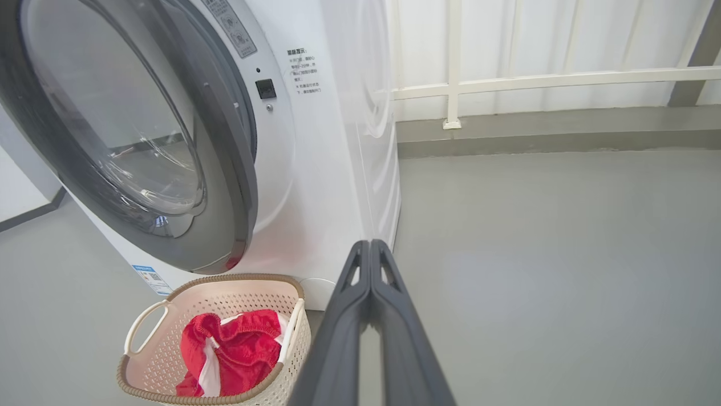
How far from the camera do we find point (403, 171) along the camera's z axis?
1012mm

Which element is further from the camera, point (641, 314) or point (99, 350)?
point (99, 350)

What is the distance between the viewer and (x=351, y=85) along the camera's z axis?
345mm

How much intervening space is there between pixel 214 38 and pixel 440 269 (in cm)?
57.2

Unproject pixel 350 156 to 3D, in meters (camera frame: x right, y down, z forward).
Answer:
(-0.011, -0.056, 0.343)

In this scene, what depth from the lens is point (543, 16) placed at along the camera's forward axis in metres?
0.851

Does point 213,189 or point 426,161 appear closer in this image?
point 213,189

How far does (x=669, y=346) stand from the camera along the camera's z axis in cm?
40.6

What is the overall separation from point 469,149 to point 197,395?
98.2cm

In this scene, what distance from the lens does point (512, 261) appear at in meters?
0.606

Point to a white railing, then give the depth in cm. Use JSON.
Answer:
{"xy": [538, 80], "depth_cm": 93.7}

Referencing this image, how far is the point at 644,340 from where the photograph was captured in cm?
42.3

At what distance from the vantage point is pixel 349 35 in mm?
334

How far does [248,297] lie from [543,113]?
3.867 ft

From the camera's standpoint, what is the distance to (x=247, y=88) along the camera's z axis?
334mm

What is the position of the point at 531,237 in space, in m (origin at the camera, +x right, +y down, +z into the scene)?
(0.410, 0.082, 0.659)

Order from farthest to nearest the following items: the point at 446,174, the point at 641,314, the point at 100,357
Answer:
the point at 446,174, the point at 100,357, the point at 641,314

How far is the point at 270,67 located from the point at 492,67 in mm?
914
